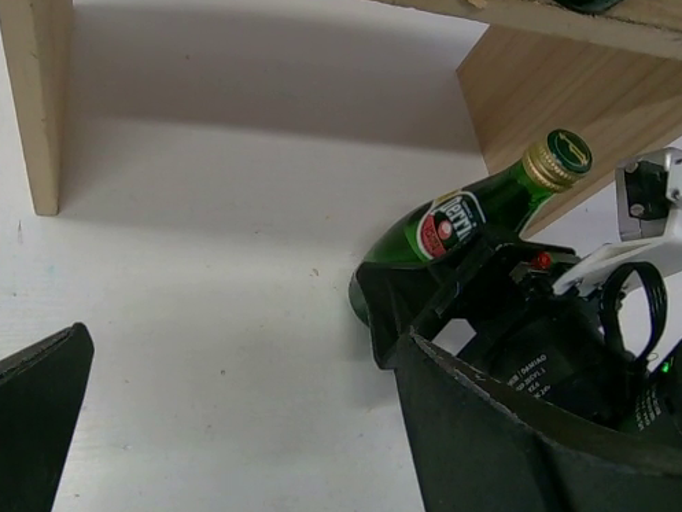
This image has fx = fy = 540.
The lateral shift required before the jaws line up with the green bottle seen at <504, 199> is 13 centimeters to the right.
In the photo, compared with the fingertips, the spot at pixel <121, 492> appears lower.
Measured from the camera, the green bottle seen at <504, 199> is 28 centimeters away.
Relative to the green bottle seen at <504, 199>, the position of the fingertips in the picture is lower.
